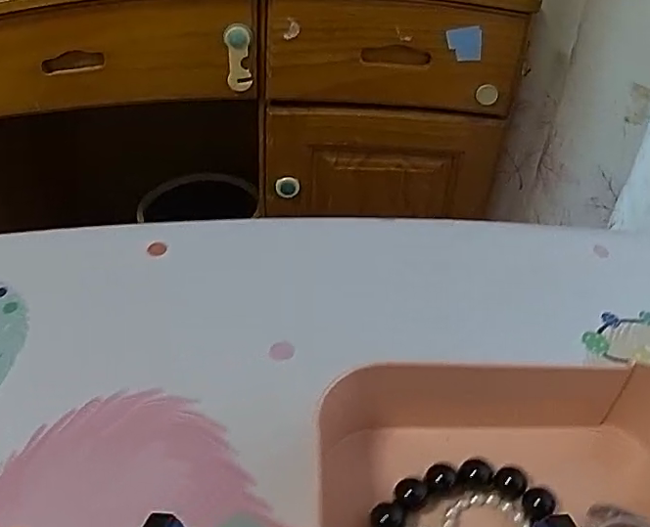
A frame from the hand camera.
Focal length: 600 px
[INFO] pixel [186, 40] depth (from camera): 0.719 m
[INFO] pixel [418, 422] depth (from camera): 0.266 m
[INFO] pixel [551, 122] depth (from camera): 0.708 m
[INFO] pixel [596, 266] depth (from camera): 0.378 m
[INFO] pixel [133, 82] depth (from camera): 0.750 m
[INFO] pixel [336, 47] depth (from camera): 0.738 m
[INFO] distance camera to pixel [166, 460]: 0.253 m
